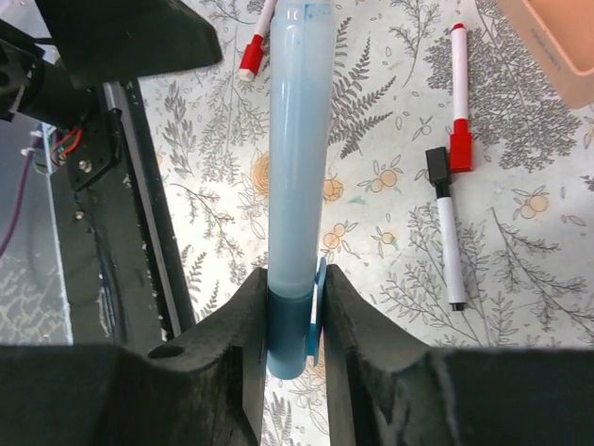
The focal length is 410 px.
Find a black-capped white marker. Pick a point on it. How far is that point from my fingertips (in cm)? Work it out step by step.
Where the fingertips would meet: pixel (295, 274), depth: about 14.9 cm
Black-capped white marker: pixel (437, 154), depth: about 26.4 cm
Ahead = object depth - fingertip depth = 26.4 - 14.9 = 11.5 cm
Right of the fingertips: about 9.1 cm
Down from the fingertips: about -6.4 cm
Total distance = sqrt(ahead^2 + right^2 + down^2) = sqrt(11.5^2 + 9.1^2 + (-6.4)^2) = 16.0 cm
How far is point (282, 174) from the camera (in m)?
0.10
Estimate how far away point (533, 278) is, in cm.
23.6
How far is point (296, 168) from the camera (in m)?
0.10
